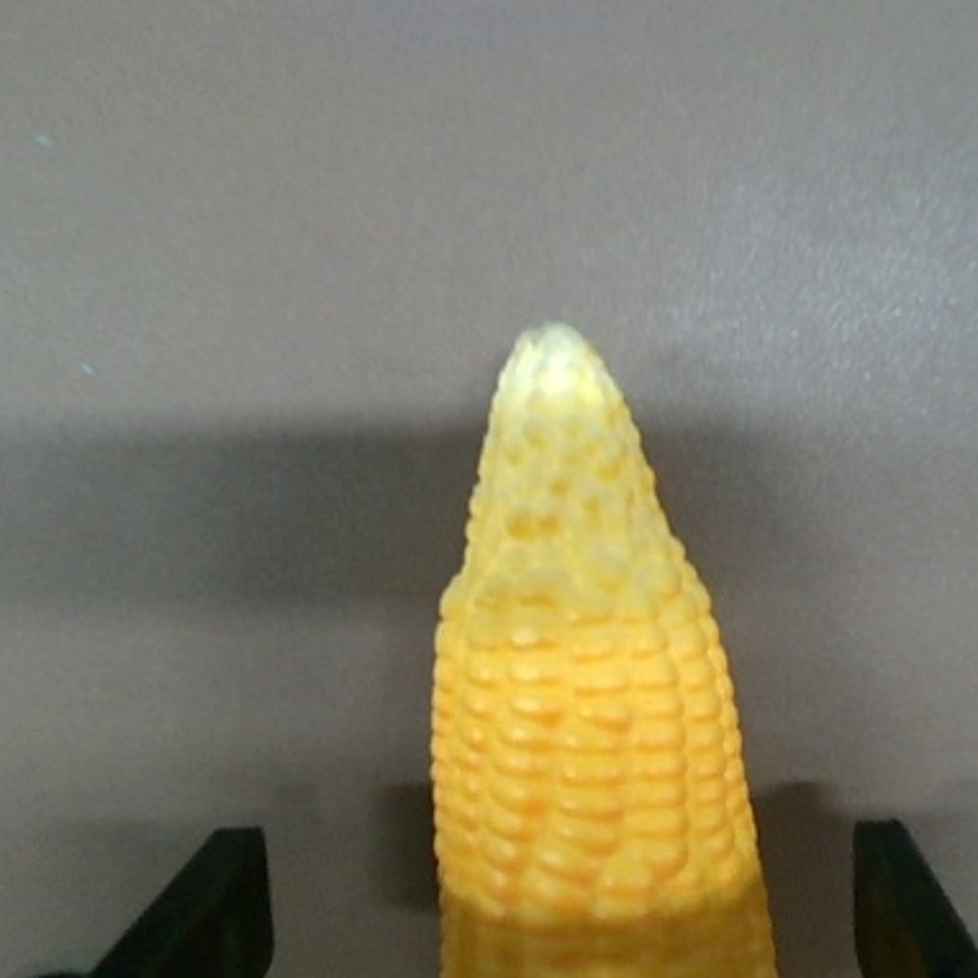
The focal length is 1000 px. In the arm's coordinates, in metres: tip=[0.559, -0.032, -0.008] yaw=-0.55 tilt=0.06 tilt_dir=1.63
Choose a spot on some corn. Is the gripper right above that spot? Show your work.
Corn: pixel (591, 753)
Spot straight below the gripper: (564, 840)
Gap right in the image ≈ 0.007 m
Gap up in the image ≈ 0.028 m
Image right, in the arm's axes = (cos(yaw), sin(yaw)) = (cos(-0.55), sin(-0.55)) = (0.853, -0.523)
Image up, in the arm's axes = (-sin(yaw), cos(yaw)) = (0.523, 0.853)
Move = gap right * image right + gap up * image up = 0.007 * (0.853, -0.523) + 0.028 * (0.523, 0.853) = (0.021, 0.020) m
Target = tip + move = (0.559, -0.032) + (0.021, 0.020) = (0.580, -0.012) m
Length of the move = sqrt(0.021^2 + 0.020^2) = 0.029 m
Lined up (within 0.02 m)? 0.029 >= 0.02, so no
